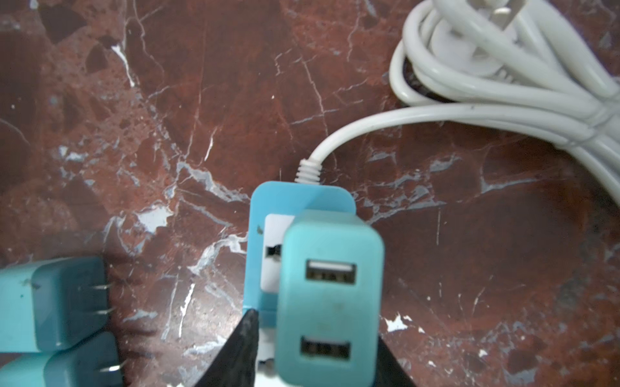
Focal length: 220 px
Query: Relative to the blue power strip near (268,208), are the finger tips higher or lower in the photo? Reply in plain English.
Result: In the photo, the finger tips appear lower than the blue power strip near (268,208).
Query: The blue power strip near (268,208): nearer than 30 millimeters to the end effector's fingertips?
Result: No
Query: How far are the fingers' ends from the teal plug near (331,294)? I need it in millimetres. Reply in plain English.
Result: Distance from the claw tips to the teal plug near (331,294) is estimated at 50 millimeters.
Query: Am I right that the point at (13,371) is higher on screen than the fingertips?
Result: No.
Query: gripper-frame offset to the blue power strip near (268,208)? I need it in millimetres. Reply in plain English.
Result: In gripper coordinates, the offset from the fingertips to the blue power strip near (268,208) is 17 millimeters to the left, 38 millimeters up and 25 millimeters forward.
